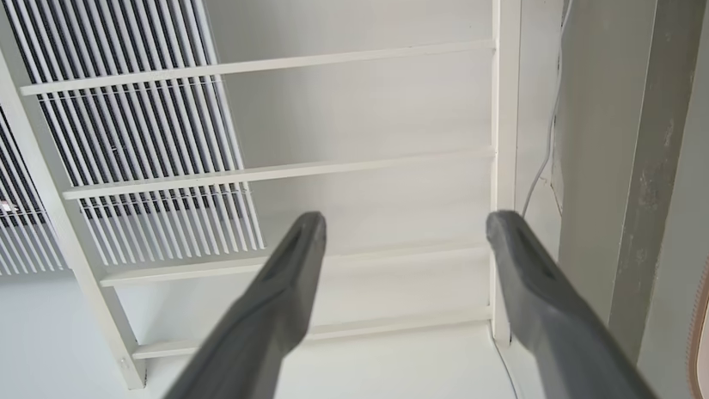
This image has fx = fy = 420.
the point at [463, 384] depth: 0.944 meters
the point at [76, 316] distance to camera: 1.132 meters
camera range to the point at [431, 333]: 0.987 meters
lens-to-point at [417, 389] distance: 0.953 meters
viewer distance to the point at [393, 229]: 1.119 meters
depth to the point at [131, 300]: 1.095 meters
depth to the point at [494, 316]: 0.937 meters
